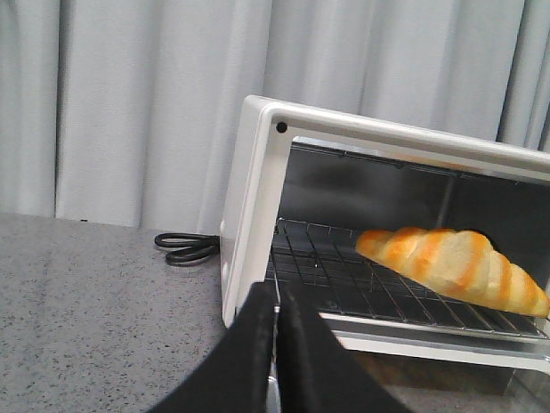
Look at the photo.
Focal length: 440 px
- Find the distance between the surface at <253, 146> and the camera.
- The surface at <253, 146> is at a depth of 0.332 m.
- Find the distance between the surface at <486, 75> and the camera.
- The surface at <486, 75> is at a depth of 0.565 m.
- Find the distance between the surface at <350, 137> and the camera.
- The surface at <350, 137> is at a depth of 0.331 m.
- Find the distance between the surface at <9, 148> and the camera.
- The surface at <9, 148> is at a depth of 0.568 m.
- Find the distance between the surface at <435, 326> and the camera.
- The surface at <435, 326> is at a depth of 0.373 m.
